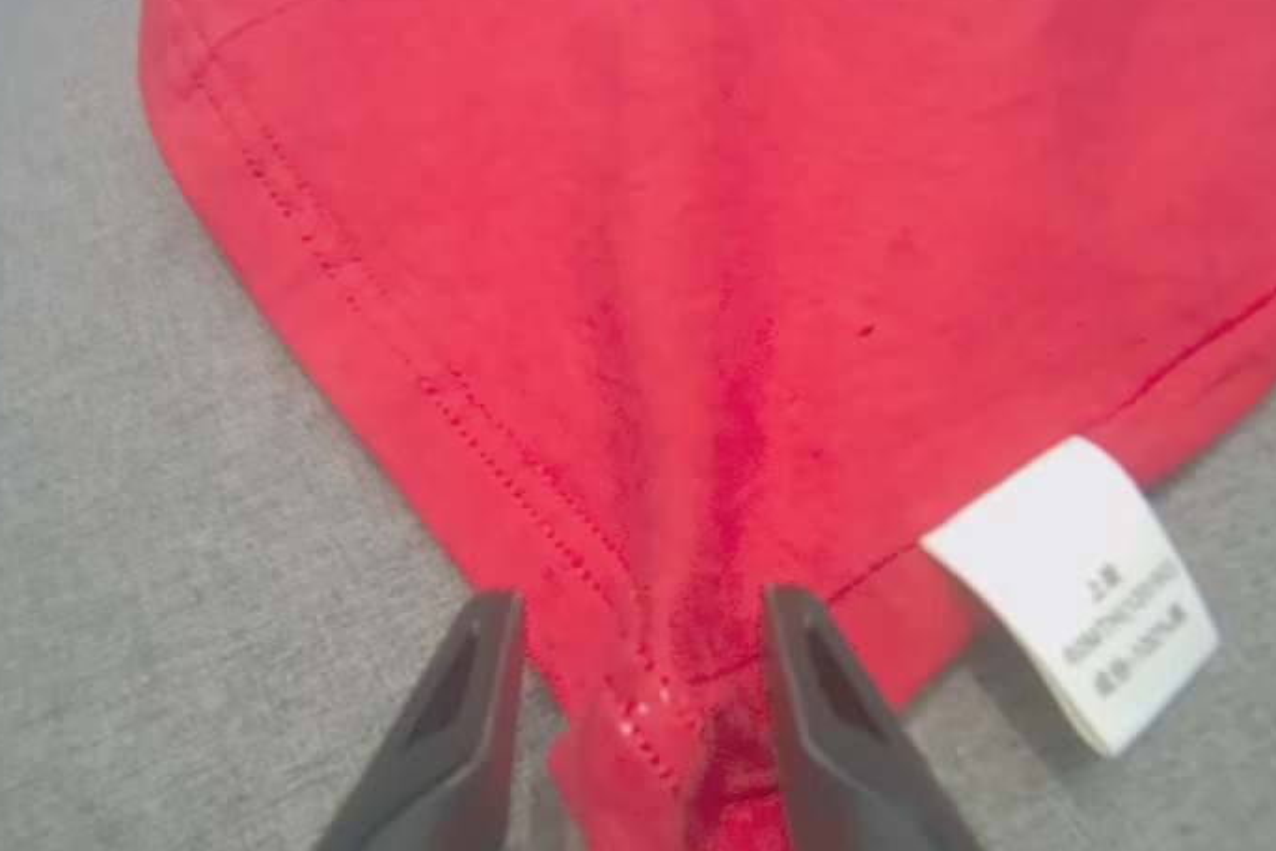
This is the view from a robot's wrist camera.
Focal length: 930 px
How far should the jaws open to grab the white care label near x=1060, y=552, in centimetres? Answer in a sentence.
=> For the white care label near x=1060, y=552, the width is 3.0 cm.
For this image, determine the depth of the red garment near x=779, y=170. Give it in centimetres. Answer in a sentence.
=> The photo places the red garment near x=779, y=170 at a depth of 14.5 cm.
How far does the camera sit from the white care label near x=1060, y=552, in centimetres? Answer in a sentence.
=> The estimated depth of the white care label near x=1060, y=552 from the camera is 10.6 cm.
